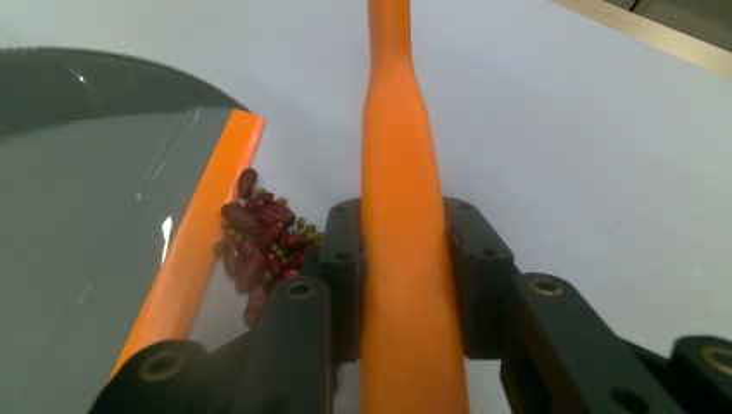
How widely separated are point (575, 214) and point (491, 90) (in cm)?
9.7

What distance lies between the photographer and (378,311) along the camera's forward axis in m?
0.082

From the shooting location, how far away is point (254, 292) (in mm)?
146

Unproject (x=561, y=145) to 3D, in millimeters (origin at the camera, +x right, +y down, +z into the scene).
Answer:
(115, -35, 218)

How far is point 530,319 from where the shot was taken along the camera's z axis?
6.3cm

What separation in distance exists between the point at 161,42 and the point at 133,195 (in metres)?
0.118

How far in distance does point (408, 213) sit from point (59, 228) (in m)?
0.151

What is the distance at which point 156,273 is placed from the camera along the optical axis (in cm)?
14.9

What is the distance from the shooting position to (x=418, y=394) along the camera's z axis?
7.2 cm

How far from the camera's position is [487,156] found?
0.677 feet

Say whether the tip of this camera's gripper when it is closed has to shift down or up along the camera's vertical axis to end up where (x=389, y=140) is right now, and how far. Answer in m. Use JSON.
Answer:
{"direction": "up", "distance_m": 0.027}

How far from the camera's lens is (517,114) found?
22.9cm

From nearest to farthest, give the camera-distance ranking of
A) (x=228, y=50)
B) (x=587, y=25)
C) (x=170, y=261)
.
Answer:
(x=170, y=261)
(x=228, y=50)
(x=587, y=25)

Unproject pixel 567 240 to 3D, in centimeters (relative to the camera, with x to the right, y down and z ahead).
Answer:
(9.7, 1.7, 18.0)

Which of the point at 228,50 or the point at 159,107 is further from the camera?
the point at 228,50

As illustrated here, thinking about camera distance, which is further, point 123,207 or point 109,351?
point 123,207

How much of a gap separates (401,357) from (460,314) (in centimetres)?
1.7

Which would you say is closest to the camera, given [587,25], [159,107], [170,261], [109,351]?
[109,351]

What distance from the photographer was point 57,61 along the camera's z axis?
0.210 meters

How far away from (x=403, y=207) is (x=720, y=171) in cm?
23.7

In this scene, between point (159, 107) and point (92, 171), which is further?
point (159, 107)

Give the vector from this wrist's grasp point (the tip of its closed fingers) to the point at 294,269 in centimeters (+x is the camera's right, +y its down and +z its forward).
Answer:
(-3.7, 1.9, 3.9)

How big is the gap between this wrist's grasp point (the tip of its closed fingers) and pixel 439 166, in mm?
95

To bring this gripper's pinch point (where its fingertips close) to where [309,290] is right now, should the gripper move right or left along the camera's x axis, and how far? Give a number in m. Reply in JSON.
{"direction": "left", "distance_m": 0.020}

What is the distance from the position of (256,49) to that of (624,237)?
0.772 ft

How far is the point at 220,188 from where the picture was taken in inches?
6.80

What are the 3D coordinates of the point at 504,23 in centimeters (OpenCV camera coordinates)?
(10.9, -14.3, 29.1)
